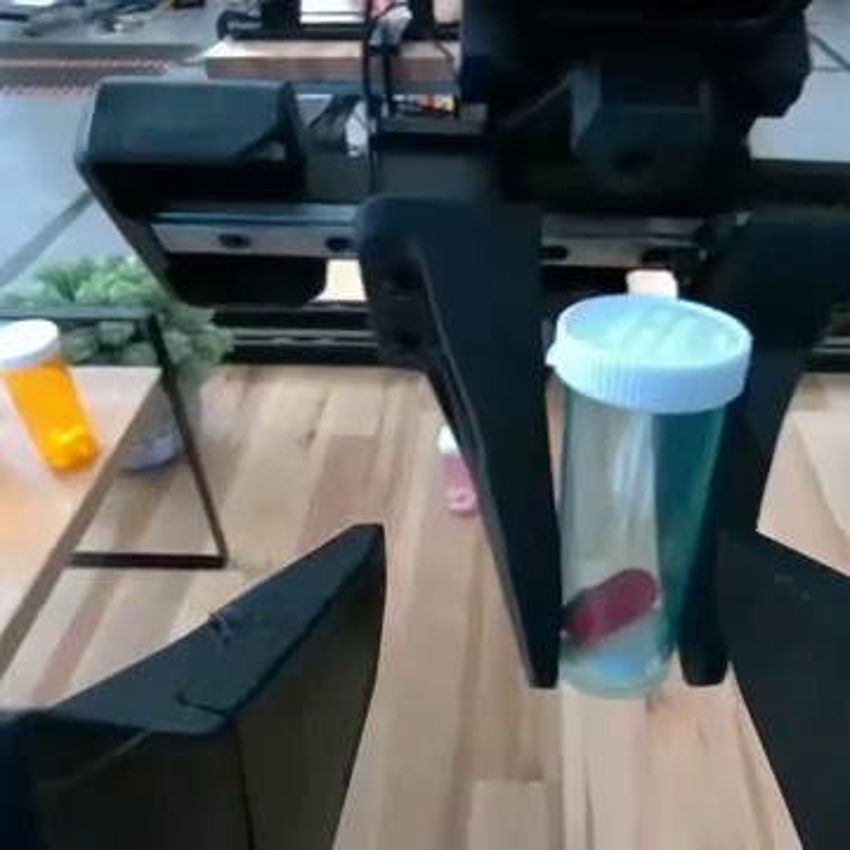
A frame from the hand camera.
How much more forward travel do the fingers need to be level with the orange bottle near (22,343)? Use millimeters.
191 millimeters
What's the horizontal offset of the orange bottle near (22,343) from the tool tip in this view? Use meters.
0.194 meters left
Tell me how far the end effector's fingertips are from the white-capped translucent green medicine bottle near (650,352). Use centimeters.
3.3 centimeters
